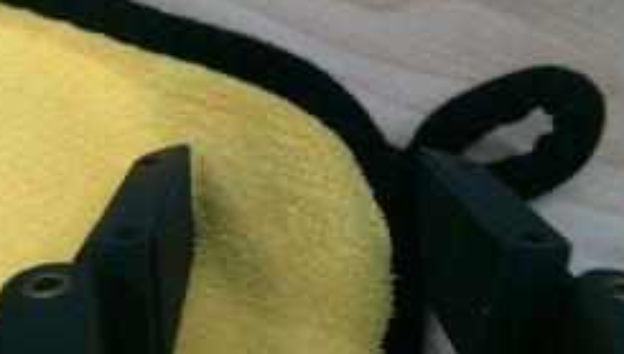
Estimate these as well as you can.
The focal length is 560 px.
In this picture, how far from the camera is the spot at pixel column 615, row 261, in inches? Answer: 4.5 in
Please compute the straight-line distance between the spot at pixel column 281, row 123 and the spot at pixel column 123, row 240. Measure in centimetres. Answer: 4.4 cm
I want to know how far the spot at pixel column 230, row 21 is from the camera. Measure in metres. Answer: 0.138 m
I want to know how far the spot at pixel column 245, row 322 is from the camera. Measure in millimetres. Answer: 91 mm
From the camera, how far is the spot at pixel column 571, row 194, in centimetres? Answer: 11.9 cm
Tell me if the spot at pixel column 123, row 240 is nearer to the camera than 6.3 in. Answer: Yes
